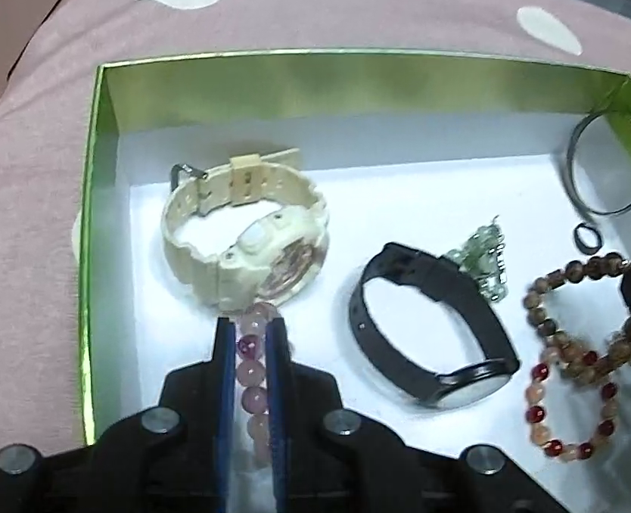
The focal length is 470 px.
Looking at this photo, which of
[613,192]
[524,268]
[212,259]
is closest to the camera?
[212,259]

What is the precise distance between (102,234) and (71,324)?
64 millimetres

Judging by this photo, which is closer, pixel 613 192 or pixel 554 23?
pixel 613 192

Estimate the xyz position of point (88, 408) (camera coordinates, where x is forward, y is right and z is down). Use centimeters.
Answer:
(9.0, -4.9, 3.5)

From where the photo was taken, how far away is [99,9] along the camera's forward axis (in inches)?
10.18

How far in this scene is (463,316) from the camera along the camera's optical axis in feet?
0.632

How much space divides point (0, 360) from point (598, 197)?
0.330 metres

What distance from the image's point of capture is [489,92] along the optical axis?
198 mm

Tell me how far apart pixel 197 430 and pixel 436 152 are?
0.191 metres

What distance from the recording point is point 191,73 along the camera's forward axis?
150 mm

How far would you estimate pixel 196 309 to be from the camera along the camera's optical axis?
0.179 m

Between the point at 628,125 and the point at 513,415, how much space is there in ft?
0.570

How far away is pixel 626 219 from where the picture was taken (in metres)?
0.234

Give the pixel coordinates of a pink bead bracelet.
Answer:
[256, 377]

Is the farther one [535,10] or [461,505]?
[535,10]

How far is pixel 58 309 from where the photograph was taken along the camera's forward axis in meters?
0.167

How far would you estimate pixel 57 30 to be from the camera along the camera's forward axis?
0.796 ft

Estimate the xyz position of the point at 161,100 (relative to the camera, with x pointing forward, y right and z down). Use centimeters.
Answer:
(15.7, -5.6, -5.7)
